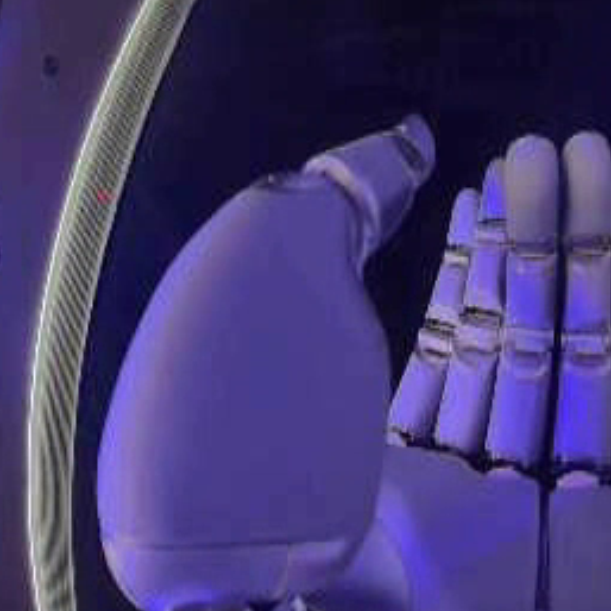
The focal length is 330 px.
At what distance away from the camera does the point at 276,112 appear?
825mm

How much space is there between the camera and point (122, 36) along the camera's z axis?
1153 mm

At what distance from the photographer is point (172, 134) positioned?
111.2 centimetres

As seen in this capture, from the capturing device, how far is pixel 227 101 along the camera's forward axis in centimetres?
96.4

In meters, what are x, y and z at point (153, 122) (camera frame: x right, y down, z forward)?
(-0.679, -0.599, 1.230)

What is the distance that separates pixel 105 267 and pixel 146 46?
812 millimetres

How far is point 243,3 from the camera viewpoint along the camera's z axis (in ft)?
3.524

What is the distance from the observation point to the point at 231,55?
101.6 centimetres

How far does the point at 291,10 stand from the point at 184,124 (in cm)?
50.1

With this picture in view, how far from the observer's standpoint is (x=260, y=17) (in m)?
0.980

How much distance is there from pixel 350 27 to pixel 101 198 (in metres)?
1.097

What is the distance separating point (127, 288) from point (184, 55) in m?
0.846

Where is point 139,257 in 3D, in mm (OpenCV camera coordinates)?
(-593, -119, 1071)

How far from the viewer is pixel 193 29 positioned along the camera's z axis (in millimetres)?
1258

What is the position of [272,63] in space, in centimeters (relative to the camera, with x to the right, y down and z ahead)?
(-12.4, -59.1, 88.3)

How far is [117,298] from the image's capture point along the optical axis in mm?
1119
